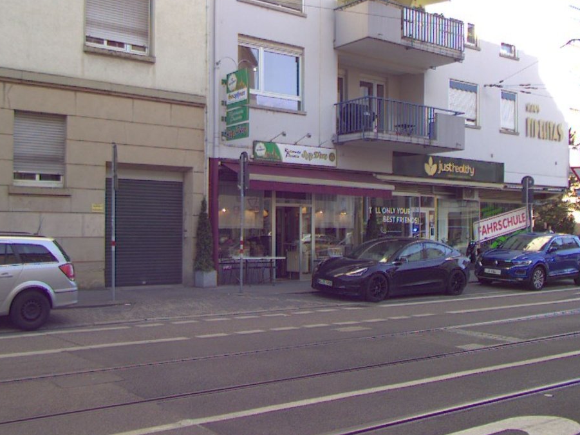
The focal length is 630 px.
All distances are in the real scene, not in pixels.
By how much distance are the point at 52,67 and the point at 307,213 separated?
8532mm

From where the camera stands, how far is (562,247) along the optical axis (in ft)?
64.1

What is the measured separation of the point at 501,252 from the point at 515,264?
0.53 meters

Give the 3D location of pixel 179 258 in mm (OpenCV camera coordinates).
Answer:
(-2913, 1021, 16379)

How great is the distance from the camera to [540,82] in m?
26.5

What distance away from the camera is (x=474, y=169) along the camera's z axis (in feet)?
78.0

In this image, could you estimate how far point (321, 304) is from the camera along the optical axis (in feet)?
43.3

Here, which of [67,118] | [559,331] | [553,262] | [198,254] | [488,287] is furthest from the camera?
[553,262]

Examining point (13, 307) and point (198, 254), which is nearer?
point (13, 307)

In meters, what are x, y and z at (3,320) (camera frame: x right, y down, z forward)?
(-4.77, 1.65, 10.16)

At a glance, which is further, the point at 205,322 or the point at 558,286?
the point at 558,286

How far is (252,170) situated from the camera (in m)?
16.5

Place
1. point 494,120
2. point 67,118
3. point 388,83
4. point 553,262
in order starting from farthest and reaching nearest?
point 494,120
point 388,83
point 553,262
point 67,118

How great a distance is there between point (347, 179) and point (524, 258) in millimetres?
5325

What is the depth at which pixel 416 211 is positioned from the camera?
25679 millimetres

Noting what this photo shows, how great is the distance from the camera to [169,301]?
12846mm

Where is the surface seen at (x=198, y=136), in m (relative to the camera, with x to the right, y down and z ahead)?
(-2.42, -2.05, 16.43)

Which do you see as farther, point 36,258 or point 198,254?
point 198,254

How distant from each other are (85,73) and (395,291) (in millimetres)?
9070

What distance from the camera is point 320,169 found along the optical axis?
1875 cm

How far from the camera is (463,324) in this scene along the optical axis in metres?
10.1

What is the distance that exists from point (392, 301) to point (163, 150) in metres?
6.64

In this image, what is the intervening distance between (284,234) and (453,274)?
7824 mm
